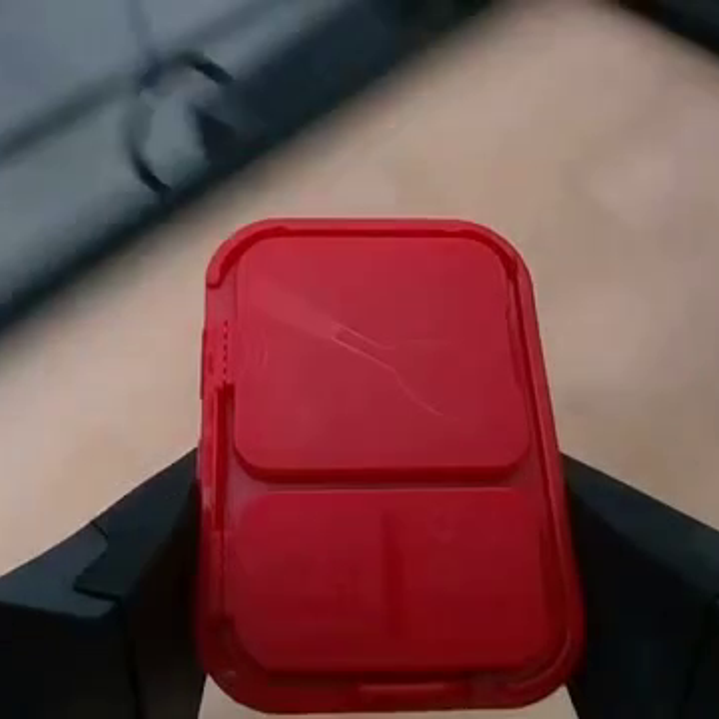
So how far away from us is the red box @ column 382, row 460 in this picture?
Answer: It's roughly 8.4 cm from the lens.
Say the move that gets the fingers lined up with the red box.
Answer: Shift 0.0 cm to the right and 1.5 cm up.
